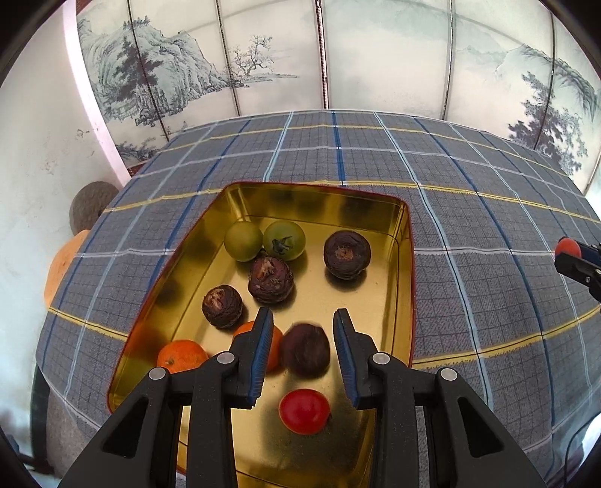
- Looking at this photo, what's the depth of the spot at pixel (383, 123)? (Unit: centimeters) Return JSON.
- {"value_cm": 42.4}
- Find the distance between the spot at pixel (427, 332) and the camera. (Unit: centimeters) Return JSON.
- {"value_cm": 15.7}
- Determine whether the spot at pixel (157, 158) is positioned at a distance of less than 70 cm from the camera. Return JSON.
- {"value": true}
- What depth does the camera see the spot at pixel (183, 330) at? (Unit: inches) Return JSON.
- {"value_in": 6.9}
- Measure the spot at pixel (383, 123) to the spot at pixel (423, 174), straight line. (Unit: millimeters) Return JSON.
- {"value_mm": 216}
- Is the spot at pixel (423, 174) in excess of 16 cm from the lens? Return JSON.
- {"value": true}
